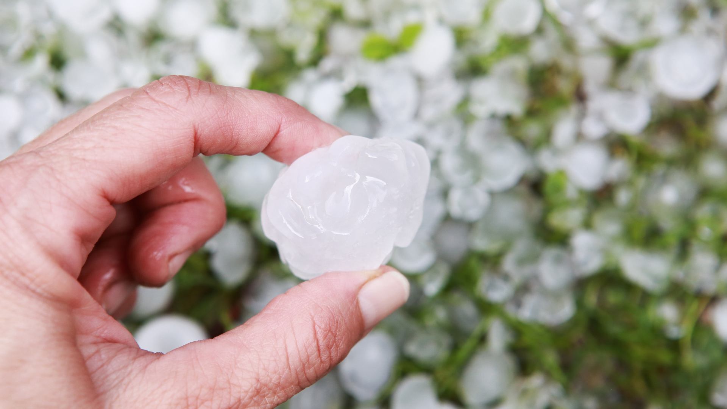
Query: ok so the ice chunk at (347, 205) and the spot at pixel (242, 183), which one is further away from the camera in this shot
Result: the spot at pixel (242, 183)
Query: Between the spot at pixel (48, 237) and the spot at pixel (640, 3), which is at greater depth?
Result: the spot at pixel (640, 3)
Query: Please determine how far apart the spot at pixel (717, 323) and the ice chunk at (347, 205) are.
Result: 13.6 cm
